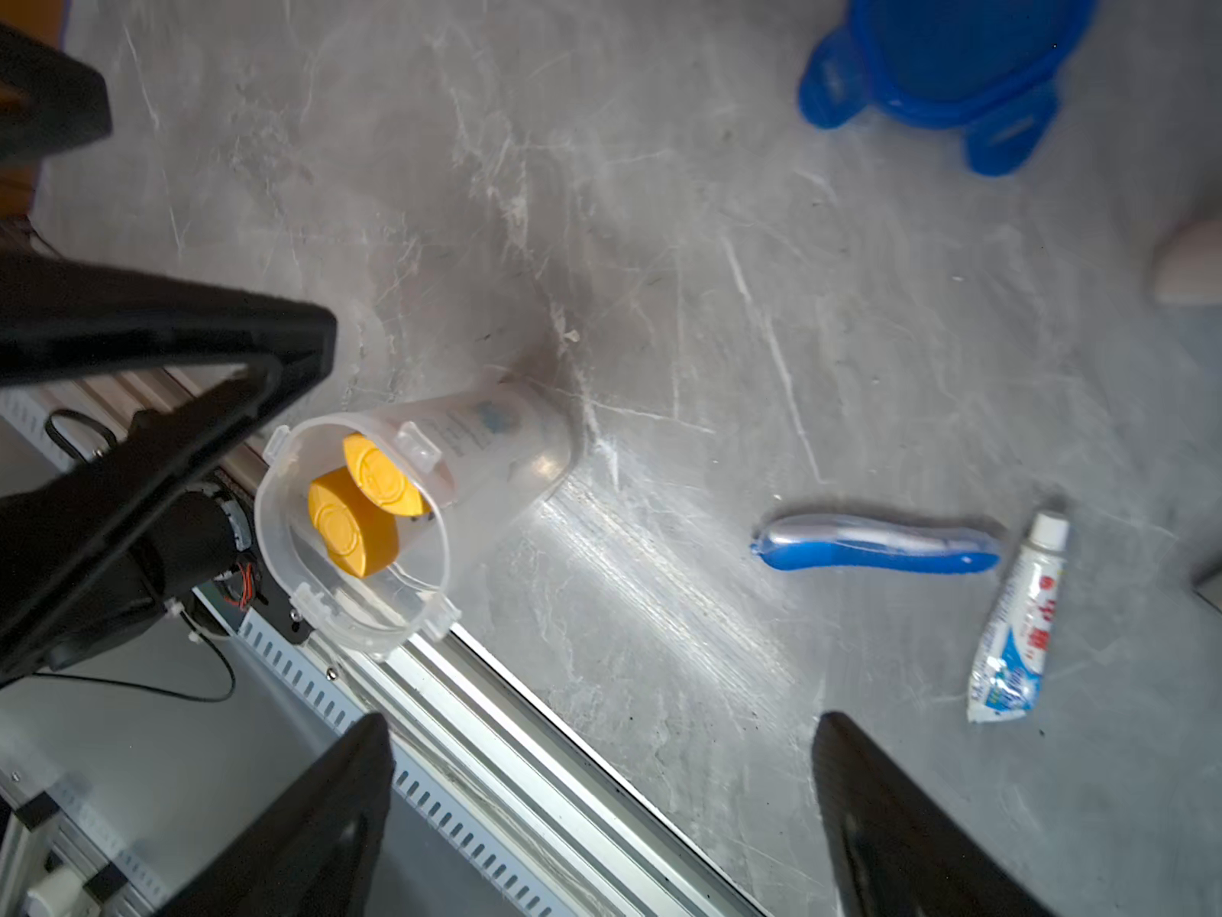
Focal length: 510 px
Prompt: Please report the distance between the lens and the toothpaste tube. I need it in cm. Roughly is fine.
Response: Roughly 24 cm.

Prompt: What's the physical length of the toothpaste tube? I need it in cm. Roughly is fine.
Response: About 10 cm.

